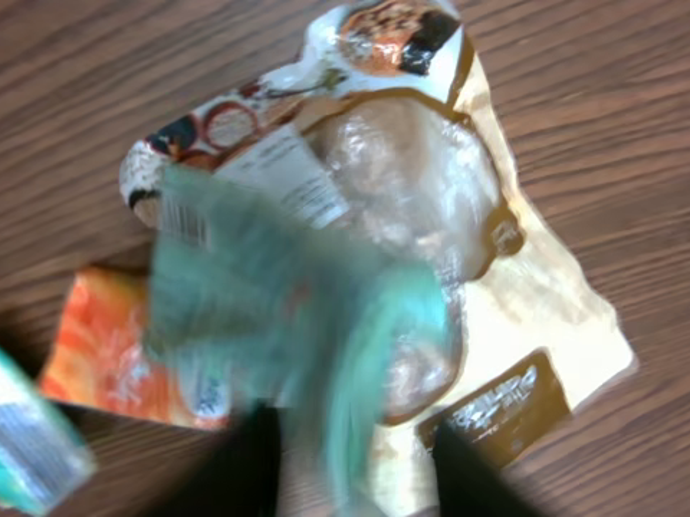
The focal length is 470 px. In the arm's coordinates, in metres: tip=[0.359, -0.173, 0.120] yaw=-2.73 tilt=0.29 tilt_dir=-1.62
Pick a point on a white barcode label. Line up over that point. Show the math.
White barcode label: at (281, 170)
Going straight down, the gripper lands at: (312, 279)
Error right in the picture ≈ -0.013 m
Error up in the picture ≈ 0.050 m
Picture right, in the arm's axes = (cos(yaw), sin(yaw)) = (cos(-2.73), sin(-2.73)) = (-0.916, -0.400)
Picture up, in the arm's axes = (-sin(yaw), cos(yaw)) = (0.400, -0.916)
Move = error right × picture right + error up × picture up = -0.013 × (-0.916, -0.400) + 0.050 × (0.400, -0.916) = (0.032, -0.041) m
New position = tip + move = (0.359, -0.173) + (0.032, -0.041) = (0.391, -0.214) m
Length of the move = √(0.032² + (-0.041)²) = 0.052 m
Already lined up (within 0.02 m)? 0.052 ≥ 0.02, so no
